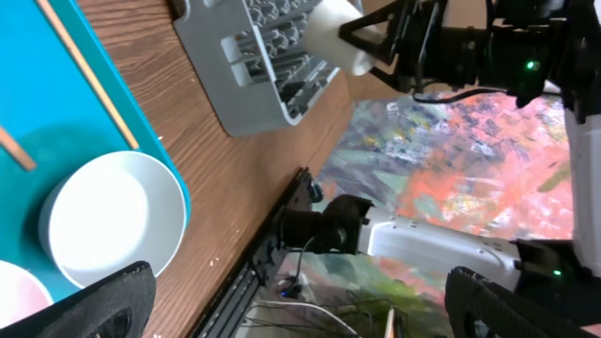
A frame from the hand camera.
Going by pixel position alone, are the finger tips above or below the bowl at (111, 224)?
below
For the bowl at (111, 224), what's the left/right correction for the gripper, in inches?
7.1 to the left
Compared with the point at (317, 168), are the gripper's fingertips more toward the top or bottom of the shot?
bottom
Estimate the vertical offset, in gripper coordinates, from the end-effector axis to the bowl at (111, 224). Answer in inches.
4.0 down
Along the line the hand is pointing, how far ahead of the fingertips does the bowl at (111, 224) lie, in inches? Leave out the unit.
6.5
